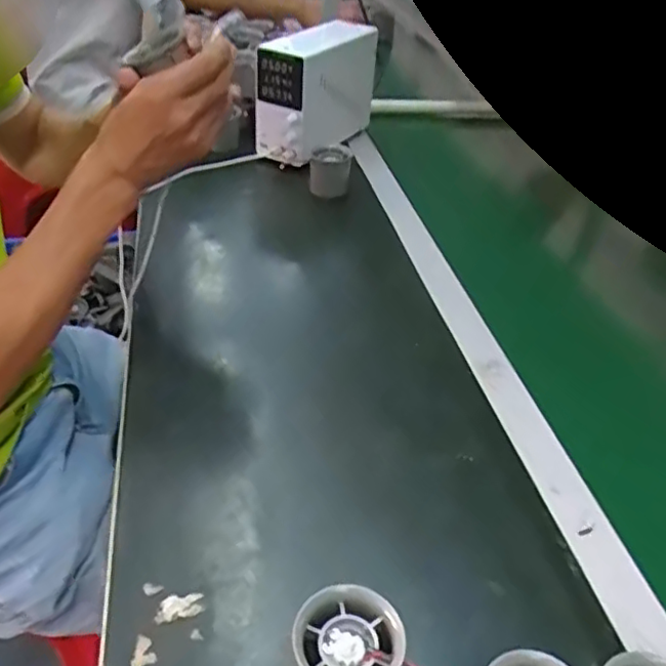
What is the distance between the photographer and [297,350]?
0.619 metres

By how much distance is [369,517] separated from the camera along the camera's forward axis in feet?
1.515

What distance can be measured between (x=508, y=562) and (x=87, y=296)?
1.161 meters

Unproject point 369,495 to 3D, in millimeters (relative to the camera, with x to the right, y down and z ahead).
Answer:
(27, 120, 477)

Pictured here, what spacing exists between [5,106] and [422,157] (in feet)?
3.568

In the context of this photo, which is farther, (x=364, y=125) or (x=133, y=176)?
(x=364, y=125)

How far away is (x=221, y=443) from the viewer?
0.516 metres

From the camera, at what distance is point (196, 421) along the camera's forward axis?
0.530 meters

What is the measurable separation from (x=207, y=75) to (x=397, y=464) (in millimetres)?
325

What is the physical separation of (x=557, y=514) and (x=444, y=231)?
132.0 cm

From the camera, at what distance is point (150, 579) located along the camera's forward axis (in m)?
0.399

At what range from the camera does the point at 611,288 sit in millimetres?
2082

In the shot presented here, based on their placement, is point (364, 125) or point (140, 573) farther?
point (364, 125)

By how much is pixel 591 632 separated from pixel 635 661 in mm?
72

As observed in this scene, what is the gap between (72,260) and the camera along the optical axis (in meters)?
0.474

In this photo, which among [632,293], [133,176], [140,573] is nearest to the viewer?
[140,573]

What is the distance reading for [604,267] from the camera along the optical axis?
6.895 ft

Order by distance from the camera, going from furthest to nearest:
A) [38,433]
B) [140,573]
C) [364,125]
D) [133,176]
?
1. [364,125]
2. [38,433]
3. [133,176]
4. [140,573]

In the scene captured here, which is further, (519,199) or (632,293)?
(632,293)

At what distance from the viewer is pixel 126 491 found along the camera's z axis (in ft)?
1.512

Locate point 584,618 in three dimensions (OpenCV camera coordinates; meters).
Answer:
(0.158, 0.179, 0.403)

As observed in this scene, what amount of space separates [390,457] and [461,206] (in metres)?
1.309

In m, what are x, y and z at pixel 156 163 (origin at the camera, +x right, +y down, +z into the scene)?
(-0.133, -0.127, 0.483)
